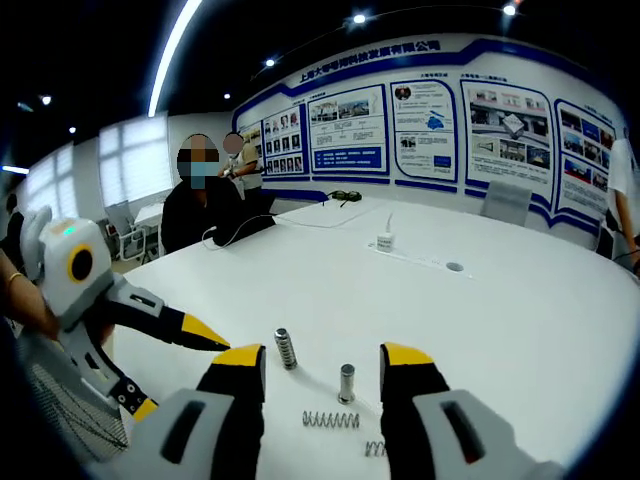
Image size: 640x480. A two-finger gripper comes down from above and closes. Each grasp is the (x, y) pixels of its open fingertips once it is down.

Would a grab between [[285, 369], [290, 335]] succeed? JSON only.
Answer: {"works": true}

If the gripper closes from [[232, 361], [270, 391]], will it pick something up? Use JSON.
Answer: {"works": false, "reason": "misses"}

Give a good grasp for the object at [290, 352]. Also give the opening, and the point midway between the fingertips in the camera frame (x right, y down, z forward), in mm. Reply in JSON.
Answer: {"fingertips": [[265, 346], [308, 355]], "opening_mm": 50, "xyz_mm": [-40, 111, 204]}

